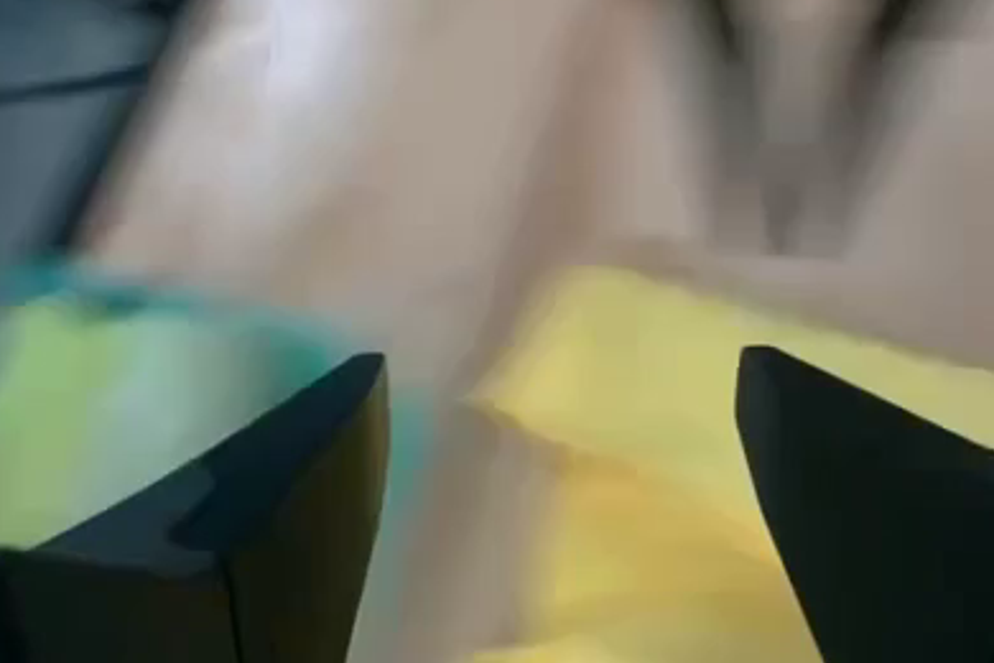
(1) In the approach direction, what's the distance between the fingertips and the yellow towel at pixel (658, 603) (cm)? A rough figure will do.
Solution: Approx. 10 centimetres.
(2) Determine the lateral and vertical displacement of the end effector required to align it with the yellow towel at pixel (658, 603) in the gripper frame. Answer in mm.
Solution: 44 millimetres right / 134 millimetres down.
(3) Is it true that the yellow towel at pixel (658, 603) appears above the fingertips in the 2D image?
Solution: No.
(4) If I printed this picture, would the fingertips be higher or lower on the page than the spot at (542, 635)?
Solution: Higher.
